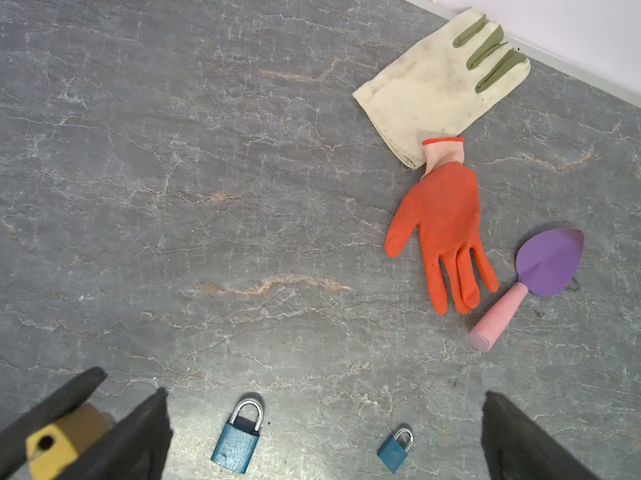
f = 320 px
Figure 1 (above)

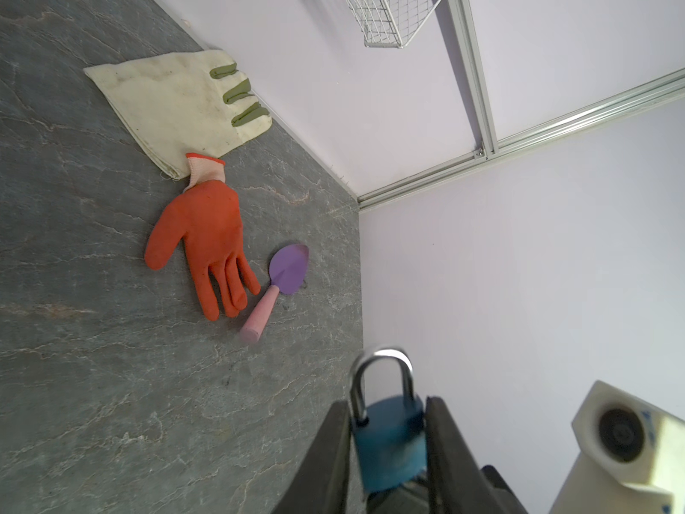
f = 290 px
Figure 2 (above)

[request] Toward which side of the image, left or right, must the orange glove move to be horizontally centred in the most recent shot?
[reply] right
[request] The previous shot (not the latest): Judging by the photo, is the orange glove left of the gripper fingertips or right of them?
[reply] right
